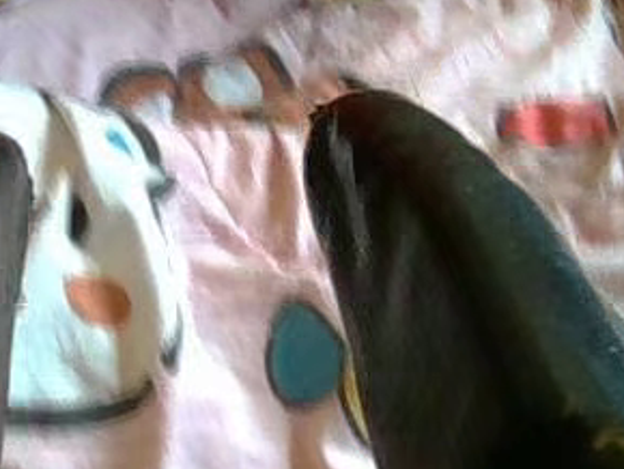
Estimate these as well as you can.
1. In three-dimensional space, how far apart are the spot at [186, 287] and the spot at [594, 343]?
approximately 33.0 centimeters
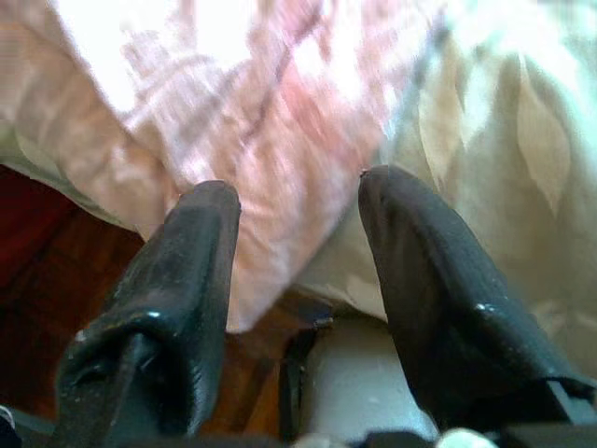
2. In three-dimensional space, how far apart are the spot at [365, 284] and the spot at [193, 18]?
approximately 13.4 centimeters
